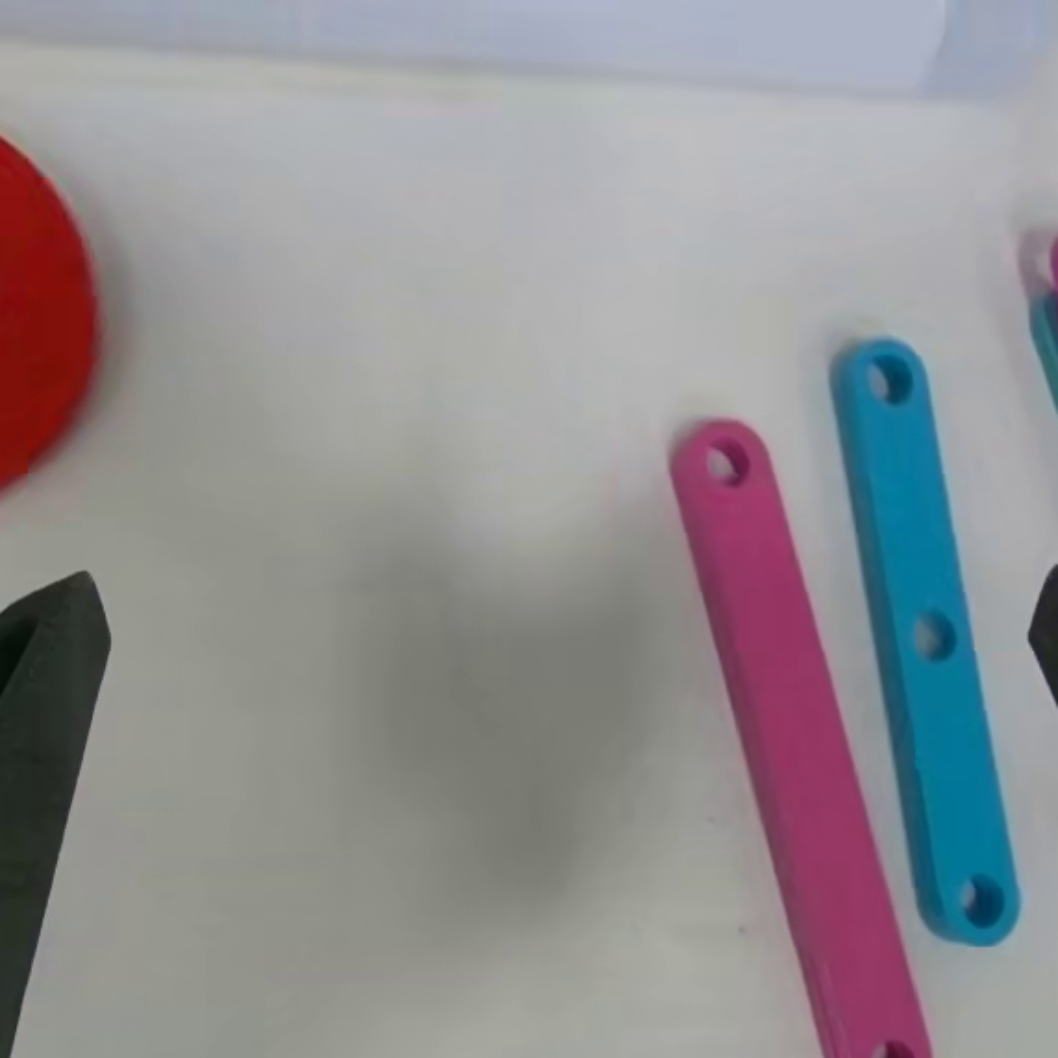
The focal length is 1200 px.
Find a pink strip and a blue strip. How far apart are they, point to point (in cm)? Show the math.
Pink strip: pixel (768, 644), depth ≈ 21.3 cm
Blue strip: pixel (957, 829), depth ≈ 21.7 cm
Gap across the image ≈ 4.9 cm
Depth gap = 21.7 - 21.3 = 0.4 cm
Total distance = √(gap across the image² + depth gap²) = √(4.9² + 0.4²) = 4.9 cm
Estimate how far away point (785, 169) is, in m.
0.241
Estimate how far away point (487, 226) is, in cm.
21.9
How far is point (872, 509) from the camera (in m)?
0.223
